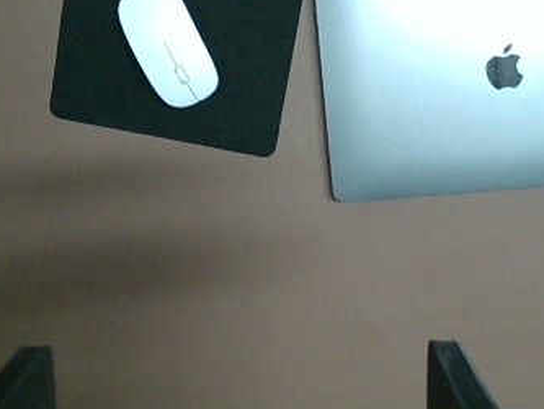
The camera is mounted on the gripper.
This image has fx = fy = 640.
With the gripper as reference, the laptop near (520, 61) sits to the right.
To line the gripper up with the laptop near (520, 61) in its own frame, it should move 20.8 cm to the right and 7.7 cm up.
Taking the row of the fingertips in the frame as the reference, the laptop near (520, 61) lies above it.
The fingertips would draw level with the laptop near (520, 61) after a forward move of 37.5 cm.
